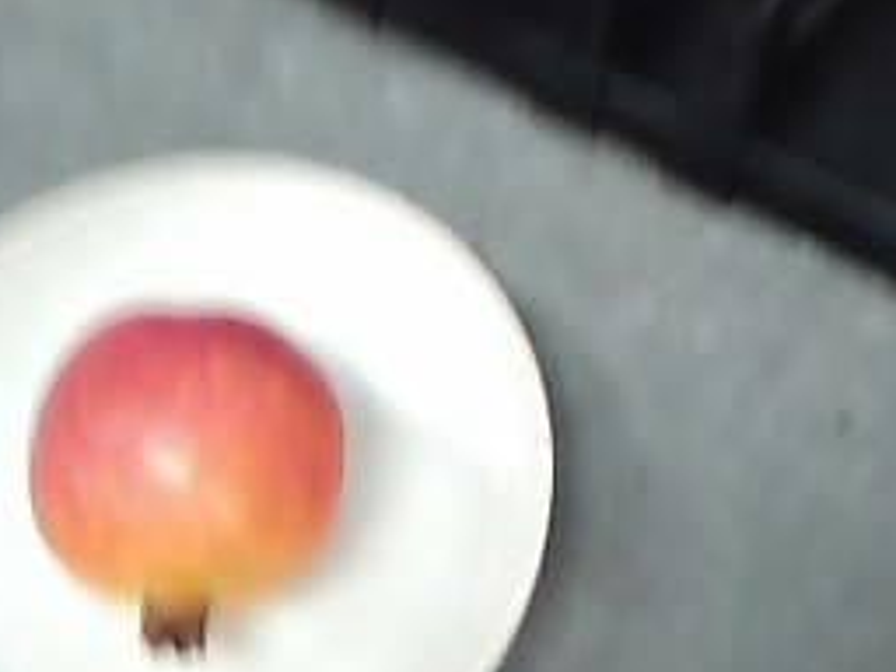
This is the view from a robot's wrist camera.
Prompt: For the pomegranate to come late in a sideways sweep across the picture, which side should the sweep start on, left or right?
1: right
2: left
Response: 1: right

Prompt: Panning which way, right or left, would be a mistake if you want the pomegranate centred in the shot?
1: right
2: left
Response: 1: right

